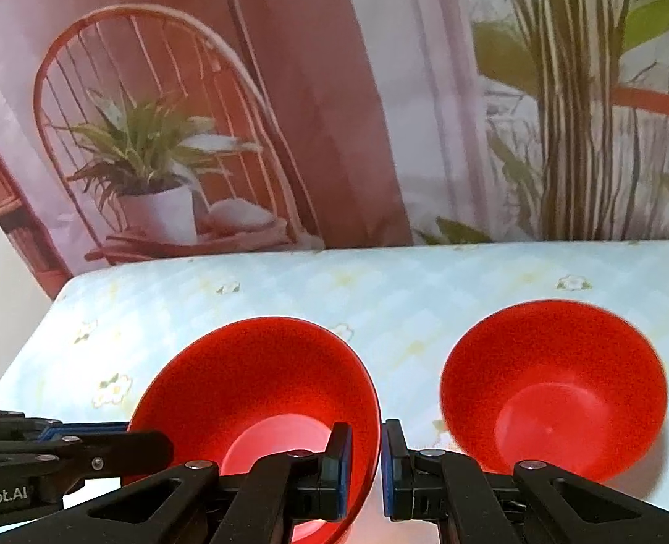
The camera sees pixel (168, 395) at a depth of 192 mm.
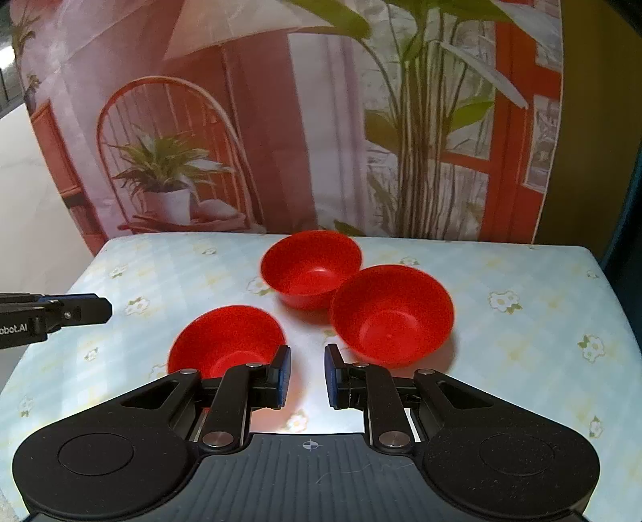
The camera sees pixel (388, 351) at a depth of 291 mm.
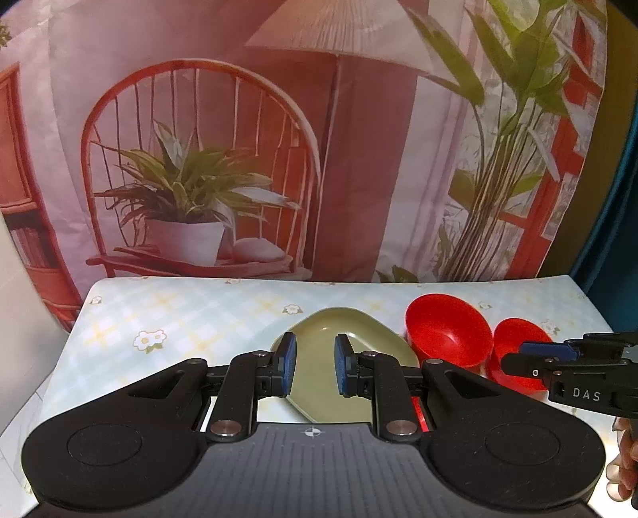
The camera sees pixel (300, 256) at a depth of 488 mm.
